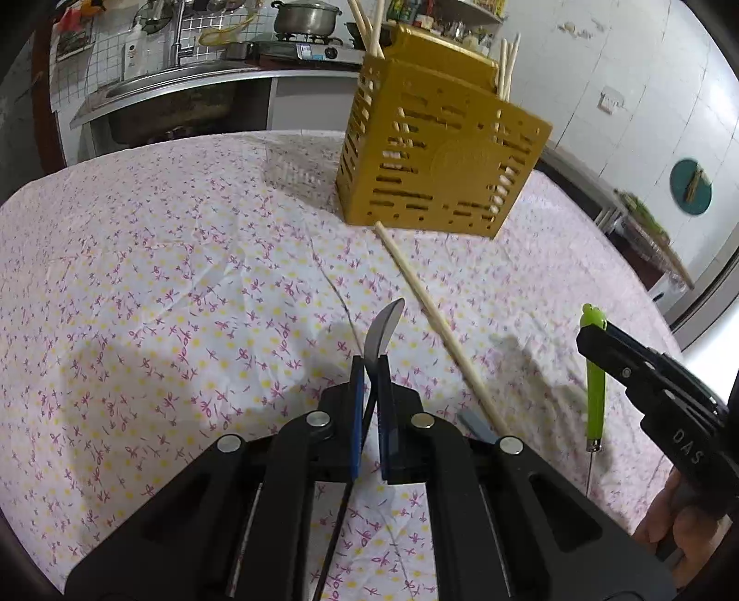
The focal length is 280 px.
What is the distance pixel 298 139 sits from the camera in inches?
11.79

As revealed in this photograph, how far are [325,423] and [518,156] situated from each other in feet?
0.766

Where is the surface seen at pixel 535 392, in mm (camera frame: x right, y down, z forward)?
(111, 65, 160)

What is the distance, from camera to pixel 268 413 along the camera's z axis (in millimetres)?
118

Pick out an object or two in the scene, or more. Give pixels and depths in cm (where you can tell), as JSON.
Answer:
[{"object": "floral tablecloth", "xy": [161, 277], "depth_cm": 14.3}, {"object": "sink counter", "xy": [183, 84], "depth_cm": 45.8}, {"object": "pot", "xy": [304, 18]}, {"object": "green utensil", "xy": [596, 397], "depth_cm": 12.0}, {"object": "gold slotted utensil holder", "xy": [439, 153], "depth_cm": 18.3}, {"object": "metal spoon", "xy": [385, 323], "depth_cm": 12.8}]

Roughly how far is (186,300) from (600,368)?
0.775 feet

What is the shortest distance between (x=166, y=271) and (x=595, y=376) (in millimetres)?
267

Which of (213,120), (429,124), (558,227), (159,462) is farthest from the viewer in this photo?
(213,120)

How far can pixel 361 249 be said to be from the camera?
200mm

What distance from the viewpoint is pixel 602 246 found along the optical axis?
364 mm

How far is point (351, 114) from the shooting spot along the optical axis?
20.9cm

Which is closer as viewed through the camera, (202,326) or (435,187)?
(202,326)

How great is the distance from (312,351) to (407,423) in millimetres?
78

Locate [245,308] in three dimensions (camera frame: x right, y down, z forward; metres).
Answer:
(-0.069, 0.008, 0.148)

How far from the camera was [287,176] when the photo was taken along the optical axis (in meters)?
0.241

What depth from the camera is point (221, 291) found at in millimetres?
150

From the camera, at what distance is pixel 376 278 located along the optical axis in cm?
18.7

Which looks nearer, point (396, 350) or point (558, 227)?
point (396, 350)
